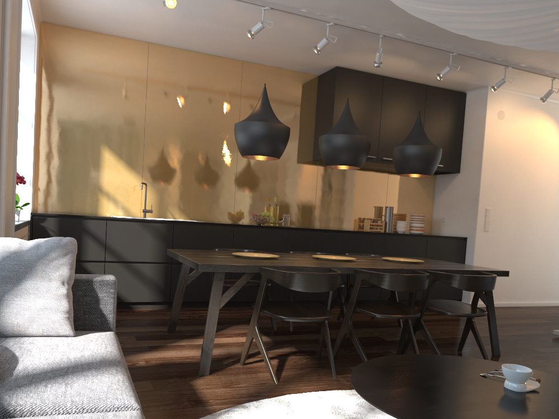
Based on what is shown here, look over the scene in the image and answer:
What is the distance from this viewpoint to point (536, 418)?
51.7 inches

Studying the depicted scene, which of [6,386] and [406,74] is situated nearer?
[6,386]

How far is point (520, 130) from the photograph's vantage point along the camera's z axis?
649 cm

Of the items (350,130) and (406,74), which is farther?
(406,74)

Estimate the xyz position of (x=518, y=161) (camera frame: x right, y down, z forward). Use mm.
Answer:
(3125, -619, 6490)

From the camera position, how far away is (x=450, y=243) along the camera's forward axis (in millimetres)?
6259

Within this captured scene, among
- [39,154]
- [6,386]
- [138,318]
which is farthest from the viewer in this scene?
[39,154]

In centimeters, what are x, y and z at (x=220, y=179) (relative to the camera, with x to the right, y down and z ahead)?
(-68, -35, 582)

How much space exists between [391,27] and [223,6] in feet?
5.01

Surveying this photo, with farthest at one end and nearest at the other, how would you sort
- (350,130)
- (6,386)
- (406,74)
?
(406,74) > (350,130) > (6,386)

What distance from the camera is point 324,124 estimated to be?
6038 millimetres

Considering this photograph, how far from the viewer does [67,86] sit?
204 inches

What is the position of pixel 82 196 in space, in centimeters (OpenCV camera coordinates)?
(-208, -13, 523)

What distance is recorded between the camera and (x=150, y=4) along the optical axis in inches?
178

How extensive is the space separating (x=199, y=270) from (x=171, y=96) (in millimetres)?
3210

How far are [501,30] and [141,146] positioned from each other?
4.72 m

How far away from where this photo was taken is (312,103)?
6.27 m

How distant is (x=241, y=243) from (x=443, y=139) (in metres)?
3.12

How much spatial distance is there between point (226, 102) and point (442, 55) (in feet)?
7.92

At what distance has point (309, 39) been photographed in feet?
16.7

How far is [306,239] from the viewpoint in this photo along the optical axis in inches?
215

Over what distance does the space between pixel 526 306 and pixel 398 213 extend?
7.01 ft

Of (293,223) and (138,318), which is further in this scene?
(293,223)
